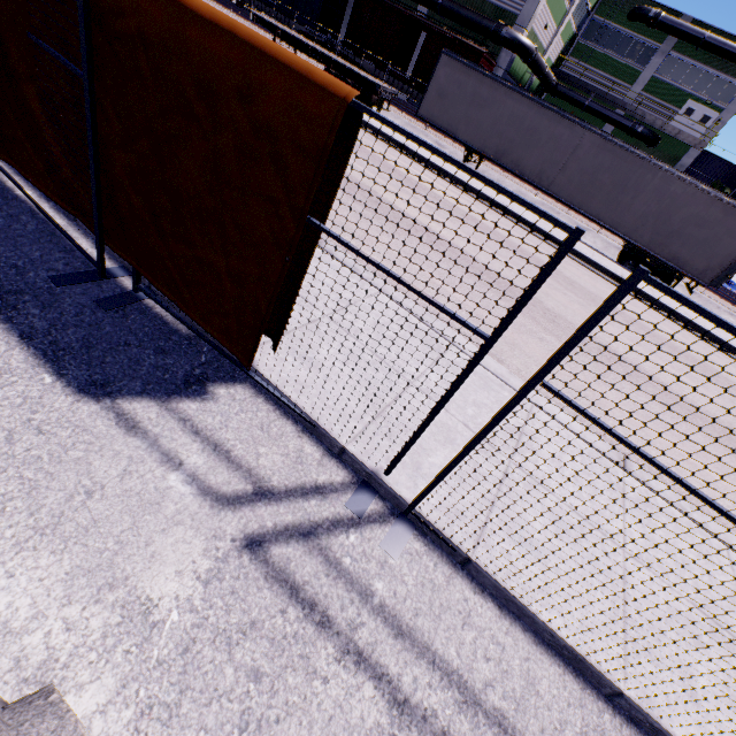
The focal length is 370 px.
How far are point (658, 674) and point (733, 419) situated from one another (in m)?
7.98

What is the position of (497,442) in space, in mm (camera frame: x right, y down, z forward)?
(1342, 769, 3816)

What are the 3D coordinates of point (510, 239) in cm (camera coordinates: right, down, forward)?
(456, -412, 1181)

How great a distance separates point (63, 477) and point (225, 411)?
1.07m

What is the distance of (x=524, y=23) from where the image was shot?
26.4m

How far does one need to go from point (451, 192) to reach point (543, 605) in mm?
13686

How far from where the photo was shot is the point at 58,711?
3.62ft

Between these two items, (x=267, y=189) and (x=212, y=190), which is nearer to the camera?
(x=267, y=189)

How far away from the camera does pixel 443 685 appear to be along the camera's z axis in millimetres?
2205

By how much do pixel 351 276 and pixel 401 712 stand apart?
448 centimetres

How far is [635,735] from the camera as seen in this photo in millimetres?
2434

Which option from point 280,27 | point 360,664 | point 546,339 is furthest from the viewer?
point 280,27

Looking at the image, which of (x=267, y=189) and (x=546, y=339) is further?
(x=546, y=339)

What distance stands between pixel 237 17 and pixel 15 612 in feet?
127

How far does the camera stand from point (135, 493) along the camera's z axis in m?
2.29

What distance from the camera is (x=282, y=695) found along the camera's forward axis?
1.90 meters

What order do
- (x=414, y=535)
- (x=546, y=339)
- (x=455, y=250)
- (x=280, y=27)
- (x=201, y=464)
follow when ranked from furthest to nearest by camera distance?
(x=280, y=27)
(x=455, y=250)
(x=546, y=339)
(x=414, y=535)
(x=201, y=464)

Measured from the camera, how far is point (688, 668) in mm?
2783

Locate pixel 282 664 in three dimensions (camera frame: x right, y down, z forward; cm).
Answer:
(-46, 160, 198)

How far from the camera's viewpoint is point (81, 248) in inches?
138

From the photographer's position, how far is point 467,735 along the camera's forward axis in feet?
6.82

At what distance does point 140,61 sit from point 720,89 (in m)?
51.3

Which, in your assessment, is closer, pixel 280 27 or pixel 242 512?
pixel 242 512
